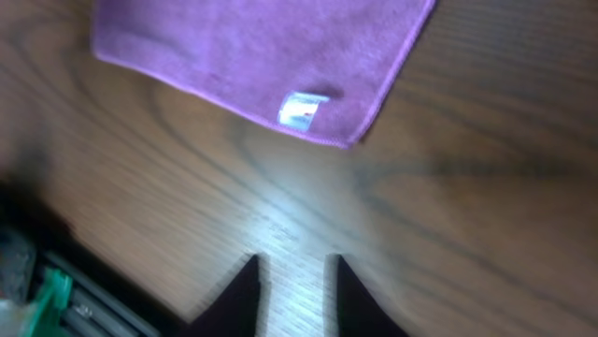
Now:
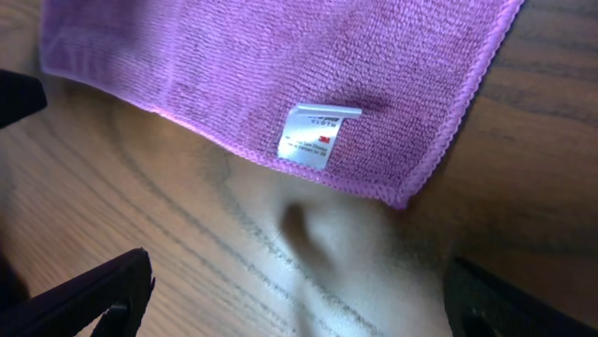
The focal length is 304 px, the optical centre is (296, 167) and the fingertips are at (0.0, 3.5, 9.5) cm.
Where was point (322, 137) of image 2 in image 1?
[307, 113]
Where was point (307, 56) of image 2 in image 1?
[299, 64]
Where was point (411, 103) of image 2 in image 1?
[356, 95]
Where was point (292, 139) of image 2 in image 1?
[289, 113]
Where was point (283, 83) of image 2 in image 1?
[284, 79]
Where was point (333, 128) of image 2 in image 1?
[313, 107]
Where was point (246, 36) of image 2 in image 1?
[260, 48]
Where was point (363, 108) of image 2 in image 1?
[330, 96]
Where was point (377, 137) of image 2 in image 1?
[337, 113]
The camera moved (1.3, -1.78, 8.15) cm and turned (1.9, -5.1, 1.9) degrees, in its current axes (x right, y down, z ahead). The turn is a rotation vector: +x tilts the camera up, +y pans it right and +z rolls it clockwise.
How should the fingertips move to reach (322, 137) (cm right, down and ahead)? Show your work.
In image 1: (307, 113)
Lens distortion: small
Without the rotation = (307, 113) rotated by (-1.9, 5.1, -1.9) degrees = (332, 122)
Disparity in y = 122 - 137 = -15 px
Pixels from centre = 122 - 167 = -45 px
Depth = (focal length × move down - pixels from centre × move ahead) / disparity = (304 × (-1.78) - (-45) × 8.15) / (-15) = (-541.12 - (-366.75)) / (-15) = -174.37 / (-15) = 11.6 cm
Right of the camera = (x - centre x) × depth / focal length = (322 - 296) × 11.6 / 304 = 1.0 cm
Down from the camera = (y - centre y) × depth / focal length = (137 - 167) × 11.6 / 304 = -1.1 cm
From the fingertips = (right, down, depth) - fingertips = (1.0, -1.1, 11.6) - (0.0, 3.5, 9.5) = (1.0, -4.6, 2.1) cm
Would the fingertips close on that exact spot? no
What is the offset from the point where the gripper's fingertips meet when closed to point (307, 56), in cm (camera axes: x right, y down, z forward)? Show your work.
In image 1: (299, 64)
Lens distortion: small
Without the rotation = (299, 64) rotated by (-1.9, 5.1, -1.9) degrees = (323, 74)
Disparity in y = 74 - 56 = 18 px
Pixels from centre = 74 - 167 = -93 px
Depth = (focal length × move down - pixels from centre × move ahead) / disparity = (304 × (-1.78) - (-93) × 8.15) / 18 = (-541.12 - (-757.95)) / 18 = 216.83 / 18 = 12.0 cm
Right of the camera = (x - centre x) × depth / focal length = (307 - 296) × 12.0 / 304 = 0.4 cm
Down from the camera = (y - centre y) × depth / focal length = (56 - 167) × 12.0 / 304 = -4.4 cm
From the fingertips = (right, down, depth) - fingertips = (0.4, -4.4, 12.0) - (0.0, 3.5, 9.5) = (0.4, -7.9, 2.5) cm
Would the fingertips close on that exact spot? no
